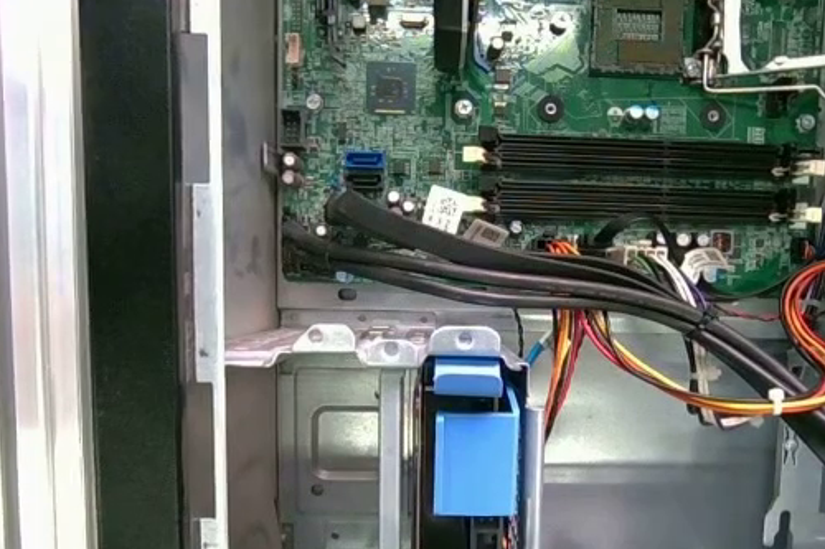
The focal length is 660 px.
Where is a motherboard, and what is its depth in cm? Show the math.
Location: (507, 99)
Edges: (280, 116), (817, 125)
Span in the image = sqrt((817 - 280)^2 + (125 - 116)^2) = 537 px
True span: about 24.2 cm
Distance = focal length * true span / span in the image = 660 * 24.2 / 537 = 29.7 cm
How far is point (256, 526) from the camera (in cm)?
26.7
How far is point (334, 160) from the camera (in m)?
0.291
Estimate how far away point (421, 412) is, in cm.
16.8
